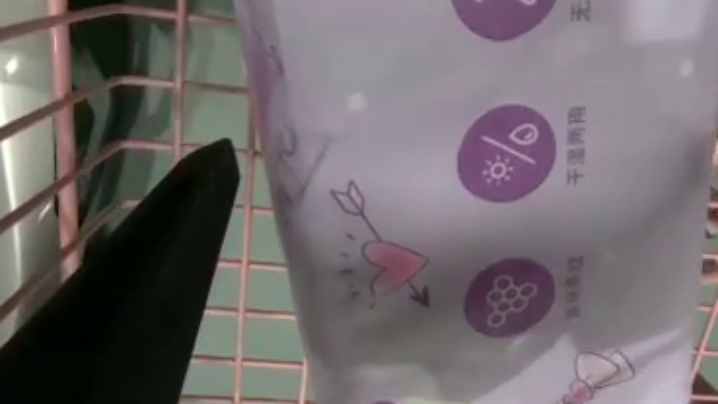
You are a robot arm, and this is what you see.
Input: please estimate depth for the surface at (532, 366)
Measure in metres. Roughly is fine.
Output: 0.14 metres
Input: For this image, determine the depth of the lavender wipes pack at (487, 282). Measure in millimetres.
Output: 127 millimetres
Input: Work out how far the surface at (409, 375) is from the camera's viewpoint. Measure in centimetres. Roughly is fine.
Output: 14 centimetres
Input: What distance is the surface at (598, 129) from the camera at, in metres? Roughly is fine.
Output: 0.12 metres
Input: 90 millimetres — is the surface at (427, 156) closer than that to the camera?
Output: nope
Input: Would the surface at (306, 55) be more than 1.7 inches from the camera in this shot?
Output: yep
